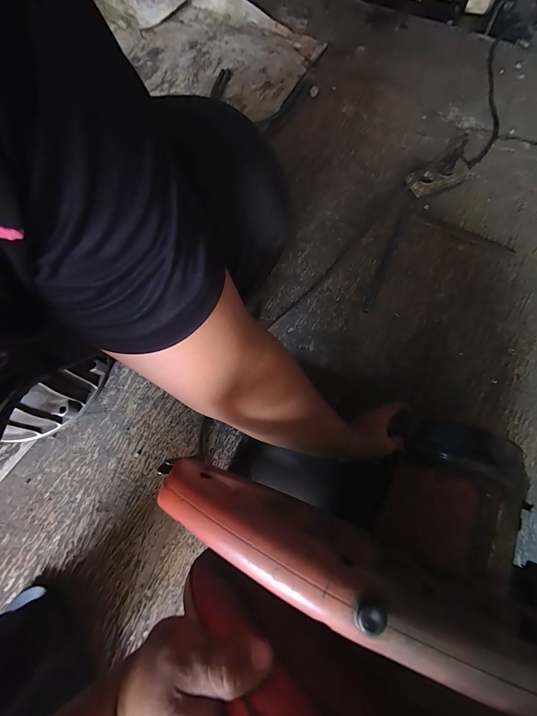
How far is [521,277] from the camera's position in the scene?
2.102 ft

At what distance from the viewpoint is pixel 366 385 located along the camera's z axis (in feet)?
1.888

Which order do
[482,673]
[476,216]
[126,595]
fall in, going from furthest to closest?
[476,216] > [126,595] > [482,673]

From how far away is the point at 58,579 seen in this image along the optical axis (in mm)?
501

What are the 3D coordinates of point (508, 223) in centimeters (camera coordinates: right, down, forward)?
(54.1, -30.3, 66.5)

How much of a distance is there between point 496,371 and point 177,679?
0.681 m

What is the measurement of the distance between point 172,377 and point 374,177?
0.771 metres

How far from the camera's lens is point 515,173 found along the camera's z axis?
711mm

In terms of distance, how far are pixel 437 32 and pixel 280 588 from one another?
53.21 inches

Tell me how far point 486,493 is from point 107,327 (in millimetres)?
317

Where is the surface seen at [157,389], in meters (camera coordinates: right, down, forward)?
(-0.226, 0.065, 0.599)

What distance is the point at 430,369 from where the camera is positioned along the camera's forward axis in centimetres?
59.7

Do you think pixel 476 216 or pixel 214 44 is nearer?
pixel 476 216

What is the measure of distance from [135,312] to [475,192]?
0.851 metres

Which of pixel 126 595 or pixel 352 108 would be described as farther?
pixel 352 108

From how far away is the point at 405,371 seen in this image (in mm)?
595

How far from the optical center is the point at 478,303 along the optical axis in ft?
2.061

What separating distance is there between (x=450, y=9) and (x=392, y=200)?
0.685 meters

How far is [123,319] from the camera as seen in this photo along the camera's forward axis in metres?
0.173

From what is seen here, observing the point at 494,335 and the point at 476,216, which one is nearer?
the point at 494,335

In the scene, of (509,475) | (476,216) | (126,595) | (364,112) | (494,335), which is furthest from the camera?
(364,112)

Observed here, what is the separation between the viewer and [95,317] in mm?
170

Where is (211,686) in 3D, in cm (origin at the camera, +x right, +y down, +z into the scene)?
(-3.1, 17.8, 16.0)
